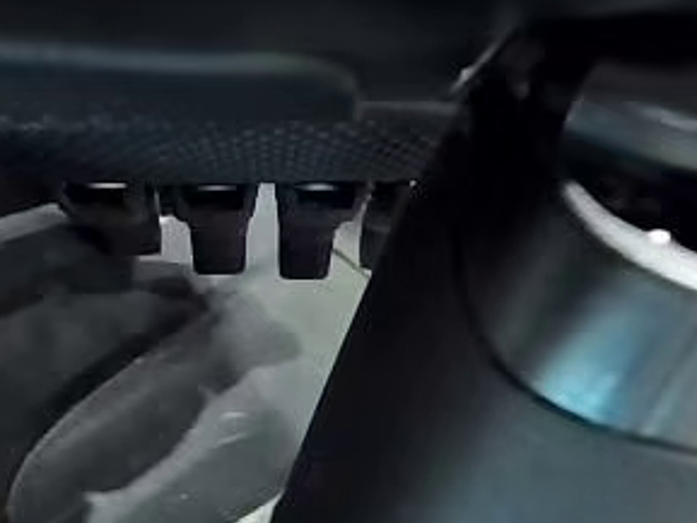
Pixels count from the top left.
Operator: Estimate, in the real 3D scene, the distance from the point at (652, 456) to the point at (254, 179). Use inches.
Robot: About 2.0 in apart.
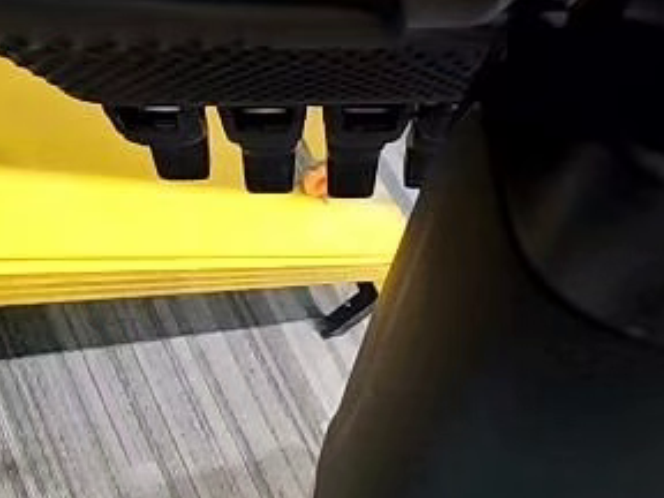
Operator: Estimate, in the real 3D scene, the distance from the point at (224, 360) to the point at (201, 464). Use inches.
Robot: About 5.2 in apart.
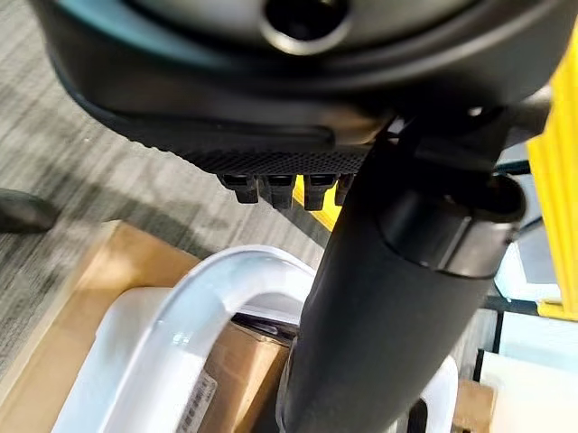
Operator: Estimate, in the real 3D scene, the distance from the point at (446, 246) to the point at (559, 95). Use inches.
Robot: About 11.5 in apart.
